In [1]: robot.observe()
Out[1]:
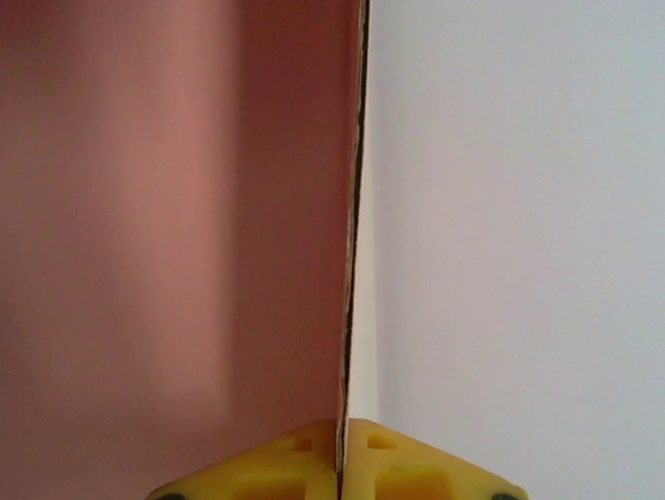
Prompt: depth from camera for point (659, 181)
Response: 456 mm

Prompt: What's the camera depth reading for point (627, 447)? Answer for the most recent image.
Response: 532 mm

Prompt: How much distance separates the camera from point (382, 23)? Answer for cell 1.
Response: 511 mm

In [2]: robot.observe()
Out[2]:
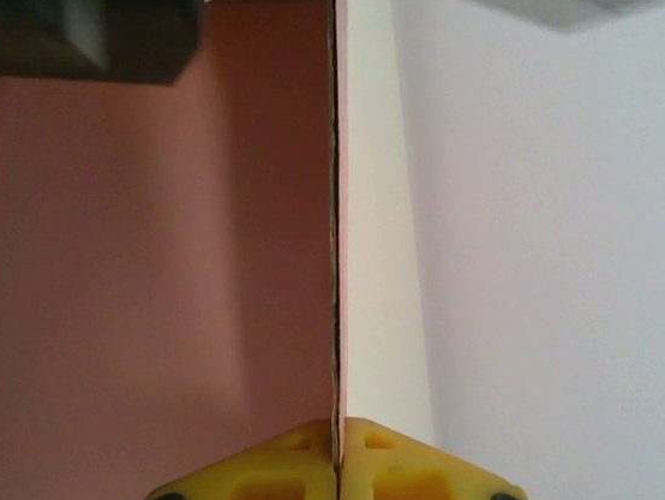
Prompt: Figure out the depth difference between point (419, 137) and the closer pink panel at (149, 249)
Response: 397 mm

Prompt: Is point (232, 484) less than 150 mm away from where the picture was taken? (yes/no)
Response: Yes

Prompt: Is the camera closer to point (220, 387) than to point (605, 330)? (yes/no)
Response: Yes

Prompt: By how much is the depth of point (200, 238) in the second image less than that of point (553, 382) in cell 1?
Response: 403 mm

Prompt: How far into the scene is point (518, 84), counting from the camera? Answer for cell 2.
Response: 488 mm

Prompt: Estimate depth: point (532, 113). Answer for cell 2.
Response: 490 mm

